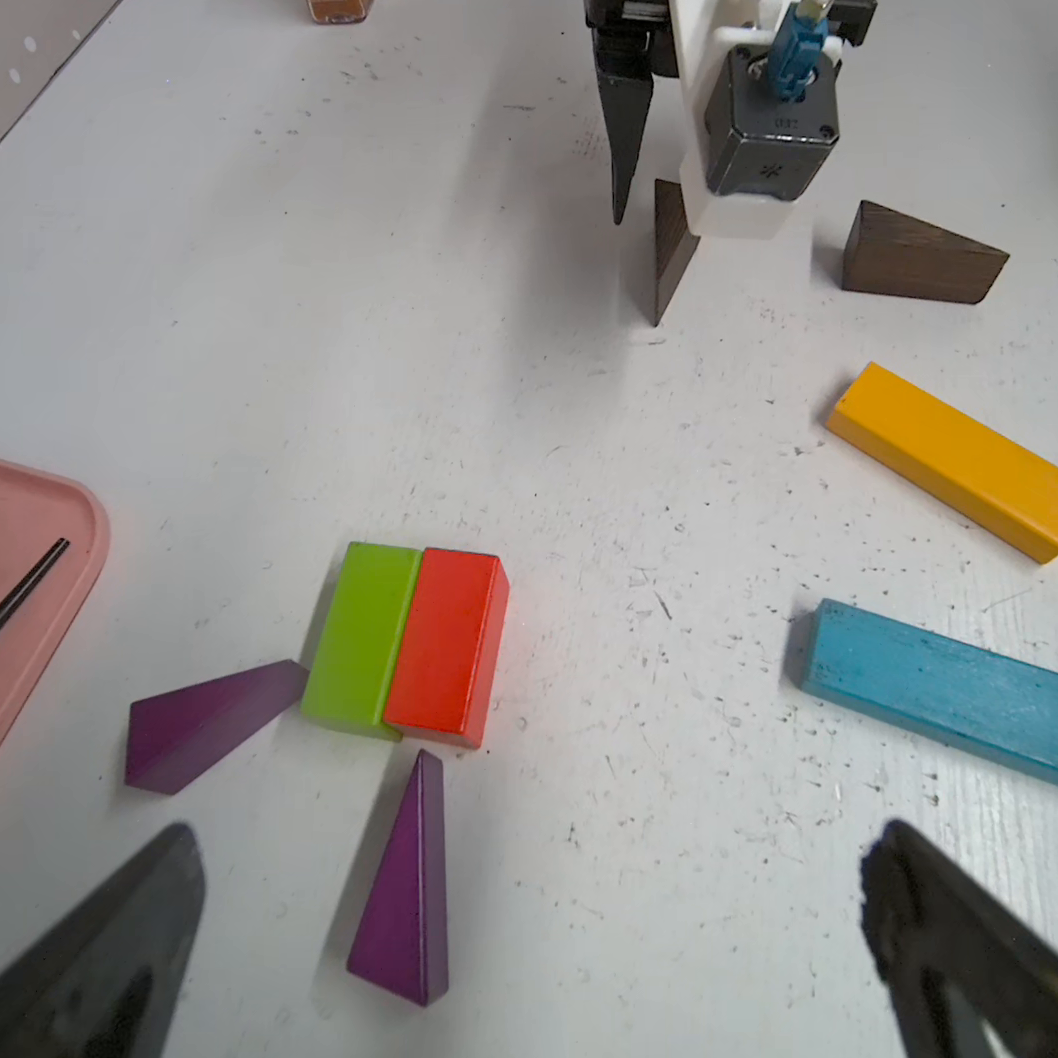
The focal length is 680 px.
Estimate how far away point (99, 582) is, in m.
0.297
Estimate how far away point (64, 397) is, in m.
0.351
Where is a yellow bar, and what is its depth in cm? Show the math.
Position in the image: (964, 462)
Opposite edges: (937, 499), (982, 423)
Span in pixels = √((982 − 937)² + (499 − 423)²) = 88 px
Actual span ≈ 3.3 cm
Depth = focal length × actual span ÷ span in pixels = 680 × 3.3 ÷ 88 = 25.5 cm
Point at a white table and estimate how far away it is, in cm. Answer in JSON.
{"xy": [300, 298], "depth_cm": 36.3}
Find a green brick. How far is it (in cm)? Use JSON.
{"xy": [361, 640], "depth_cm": 23.8}
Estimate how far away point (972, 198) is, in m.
0.337
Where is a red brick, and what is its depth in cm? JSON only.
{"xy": [443, 648], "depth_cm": 23.4}
